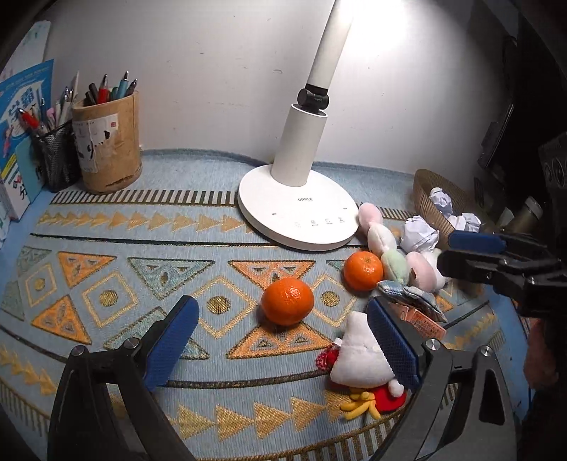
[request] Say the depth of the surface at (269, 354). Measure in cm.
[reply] 14.7 centimetres
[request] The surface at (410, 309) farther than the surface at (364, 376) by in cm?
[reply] 2.1 centimetres
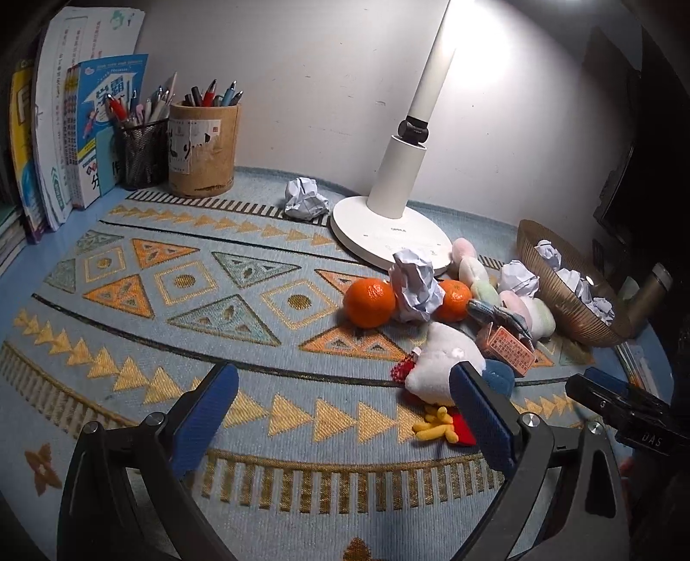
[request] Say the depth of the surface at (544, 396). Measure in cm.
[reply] 19.2 centimetres
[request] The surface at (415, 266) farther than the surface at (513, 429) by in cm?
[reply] 12.2 centimetres
